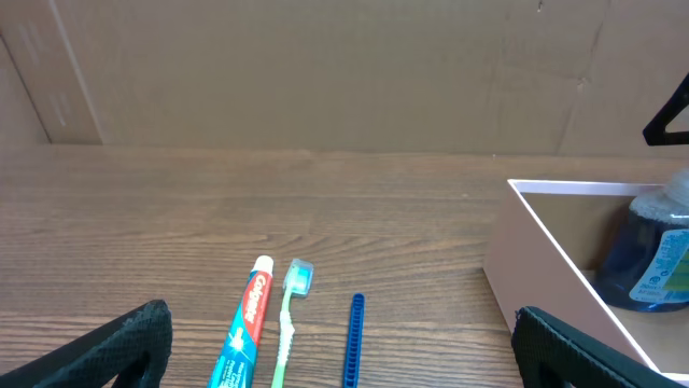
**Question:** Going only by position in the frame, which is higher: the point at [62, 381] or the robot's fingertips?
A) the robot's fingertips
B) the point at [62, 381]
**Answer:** A

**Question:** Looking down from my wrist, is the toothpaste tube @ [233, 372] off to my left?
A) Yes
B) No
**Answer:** A

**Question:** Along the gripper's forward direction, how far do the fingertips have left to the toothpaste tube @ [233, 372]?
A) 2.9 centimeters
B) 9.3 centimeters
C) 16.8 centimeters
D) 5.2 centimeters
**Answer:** B

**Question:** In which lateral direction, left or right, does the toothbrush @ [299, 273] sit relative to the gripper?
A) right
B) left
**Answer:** B

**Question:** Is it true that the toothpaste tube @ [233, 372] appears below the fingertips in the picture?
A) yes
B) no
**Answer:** A

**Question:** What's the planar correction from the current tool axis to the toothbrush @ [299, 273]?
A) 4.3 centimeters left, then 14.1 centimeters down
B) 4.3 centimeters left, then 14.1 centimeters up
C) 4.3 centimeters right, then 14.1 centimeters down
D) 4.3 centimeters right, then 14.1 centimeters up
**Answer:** A

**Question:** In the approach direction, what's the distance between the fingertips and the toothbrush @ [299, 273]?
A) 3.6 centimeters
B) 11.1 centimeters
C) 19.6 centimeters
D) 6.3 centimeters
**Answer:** C

